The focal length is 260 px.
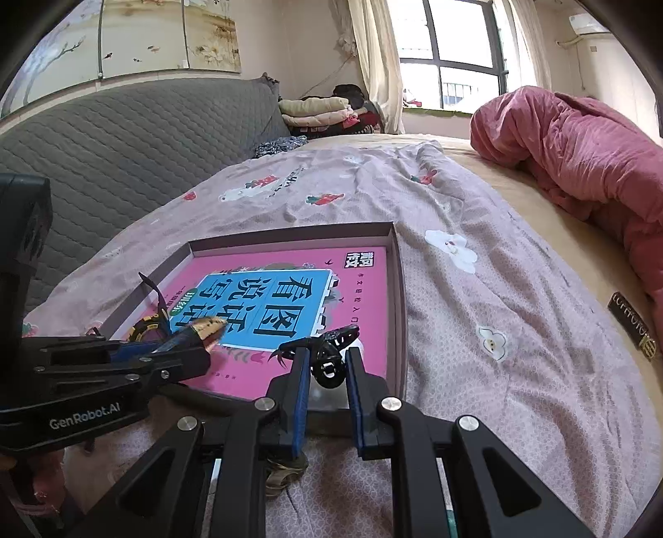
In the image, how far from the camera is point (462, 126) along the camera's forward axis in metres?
2.052

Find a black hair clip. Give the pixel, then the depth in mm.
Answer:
[330,352], 118 mm

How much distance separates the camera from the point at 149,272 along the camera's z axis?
33.3cm

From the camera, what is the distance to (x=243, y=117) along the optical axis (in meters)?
1.127

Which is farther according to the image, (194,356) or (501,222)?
(501,222)

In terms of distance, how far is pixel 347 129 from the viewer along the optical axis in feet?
5.152

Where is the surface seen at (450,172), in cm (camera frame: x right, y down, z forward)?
(25.1, -24.2, 44.4)

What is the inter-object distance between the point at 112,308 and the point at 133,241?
0.856 feet

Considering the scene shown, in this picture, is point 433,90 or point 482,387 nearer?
point 482,387

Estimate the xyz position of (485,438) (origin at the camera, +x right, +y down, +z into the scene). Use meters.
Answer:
(0.045, 0.043, 0.054)

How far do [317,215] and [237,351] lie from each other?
0.277m

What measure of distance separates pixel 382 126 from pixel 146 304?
2500 mm

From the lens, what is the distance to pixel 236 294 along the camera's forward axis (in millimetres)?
256

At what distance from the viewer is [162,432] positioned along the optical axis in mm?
140

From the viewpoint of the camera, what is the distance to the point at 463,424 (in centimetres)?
6.1

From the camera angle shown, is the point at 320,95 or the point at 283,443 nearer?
the point at 283,443

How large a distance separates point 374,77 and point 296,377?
8.868ft

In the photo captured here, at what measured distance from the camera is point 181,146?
2.563ft
